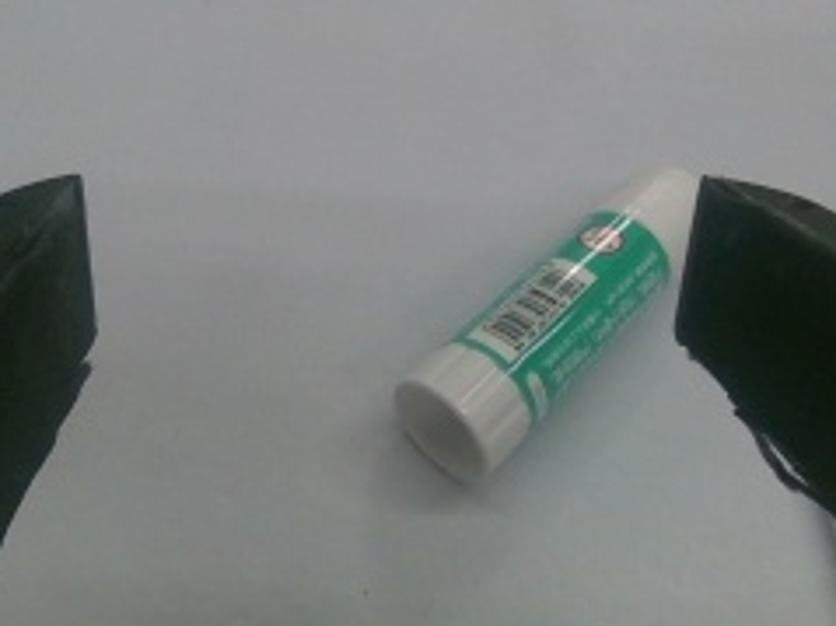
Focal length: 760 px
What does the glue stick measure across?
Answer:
Approx. 22 millimeters.
